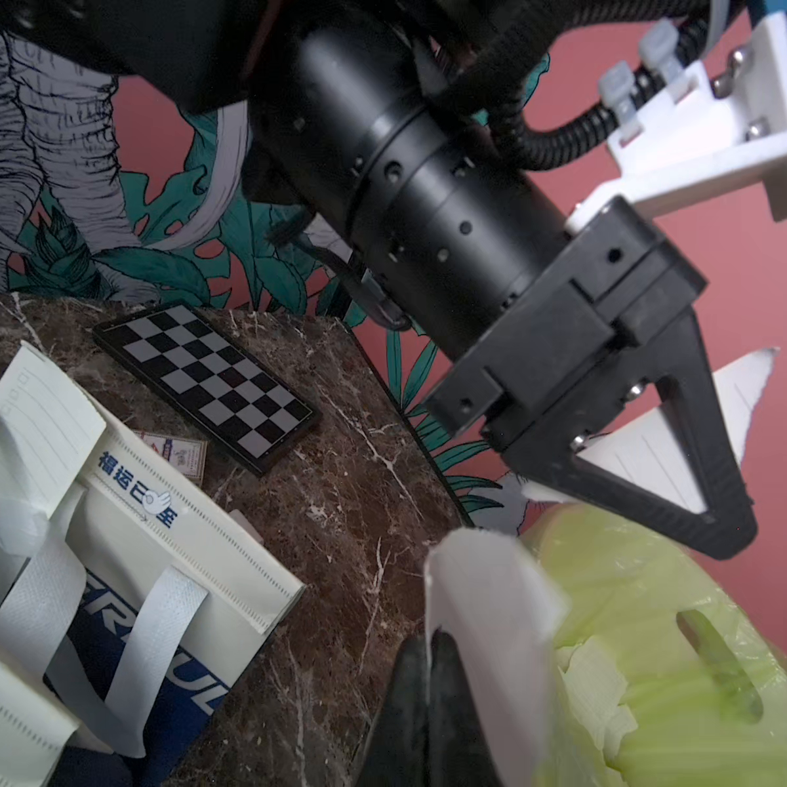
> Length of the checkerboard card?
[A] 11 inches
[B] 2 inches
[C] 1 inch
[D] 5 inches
A
